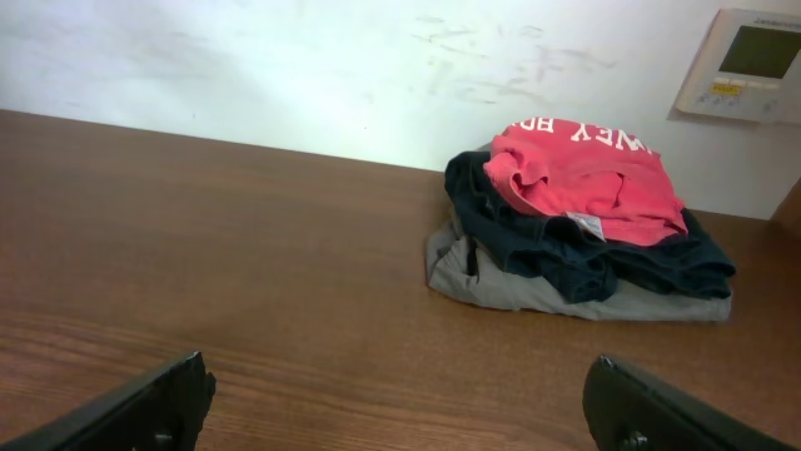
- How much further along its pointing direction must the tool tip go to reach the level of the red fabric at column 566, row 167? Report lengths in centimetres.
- Around 32.9 cm.
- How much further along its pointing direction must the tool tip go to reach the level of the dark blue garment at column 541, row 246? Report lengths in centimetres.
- Around 23.5 cm.
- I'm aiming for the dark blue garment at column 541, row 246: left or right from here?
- Right.
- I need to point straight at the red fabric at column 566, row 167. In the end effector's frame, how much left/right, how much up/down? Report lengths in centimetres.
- Right by 17.0 cm / down by 4.7 cm.
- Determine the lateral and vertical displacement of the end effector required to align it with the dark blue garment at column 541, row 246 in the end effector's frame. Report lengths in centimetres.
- Right by 12.1 cm / down by 8.9 cm.
